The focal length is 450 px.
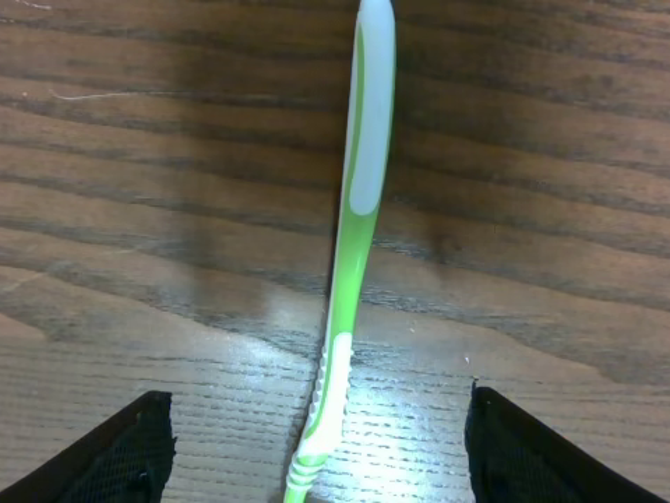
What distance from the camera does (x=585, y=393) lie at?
0.133 meters

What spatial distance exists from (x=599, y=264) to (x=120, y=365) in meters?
0.137

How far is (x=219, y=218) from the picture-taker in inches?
4.73

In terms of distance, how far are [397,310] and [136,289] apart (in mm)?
74

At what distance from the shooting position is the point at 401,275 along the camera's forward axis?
0.408ft

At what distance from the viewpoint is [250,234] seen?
12.1cm

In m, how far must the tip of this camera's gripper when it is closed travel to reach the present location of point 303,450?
0.044

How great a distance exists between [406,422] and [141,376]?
0.080 m

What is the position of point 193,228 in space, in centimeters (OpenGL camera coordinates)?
(-3.8, 0.6, -12.1)

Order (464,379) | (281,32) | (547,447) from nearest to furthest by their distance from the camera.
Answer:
(547,447) → (281,32) → (464,379)

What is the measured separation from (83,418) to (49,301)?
1.53 inches

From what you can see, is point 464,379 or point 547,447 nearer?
point 547,447

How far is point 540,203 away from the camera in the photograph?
12.0cm

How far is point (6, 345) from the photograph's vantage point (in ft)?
0.424

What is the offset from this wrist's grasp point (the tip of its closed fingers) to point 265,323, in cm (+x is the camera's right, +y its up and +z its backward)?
(-1.3, 1.4, -3.3)

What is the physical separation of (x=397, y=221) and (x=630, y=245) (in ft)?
0.201

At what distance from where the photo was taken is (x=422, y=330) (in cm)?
12.8

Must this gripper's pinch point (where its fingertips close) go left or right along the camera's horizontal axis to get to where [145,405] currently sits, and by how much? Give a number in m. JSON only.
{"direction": "left", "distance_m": 0.030}

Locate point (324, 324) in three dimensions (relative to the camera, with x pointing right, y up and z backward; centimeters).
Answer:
(-0.3, -2.1, -12.8)

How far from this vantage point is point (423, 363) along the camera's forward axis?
0.131 meters

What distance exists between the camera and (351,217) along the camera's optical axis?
0.115m

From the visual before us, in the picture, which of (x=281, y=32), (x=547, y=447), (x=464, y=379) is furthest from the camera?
(x=464, y=379)

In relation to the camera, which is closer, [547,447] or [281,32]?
[547,447]

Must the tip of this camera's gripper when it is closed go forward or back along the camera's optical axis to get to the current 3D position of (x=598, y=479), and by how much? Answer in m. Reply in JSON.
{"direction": "back", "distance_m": 0.033}

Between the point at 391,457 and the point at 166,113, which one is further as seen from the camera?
the point at 391,457

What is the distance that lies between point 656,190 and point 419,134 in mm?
62

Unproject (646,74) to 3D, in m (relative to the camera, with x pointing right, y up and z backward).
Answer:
(0.074, 0.042, -0.112)
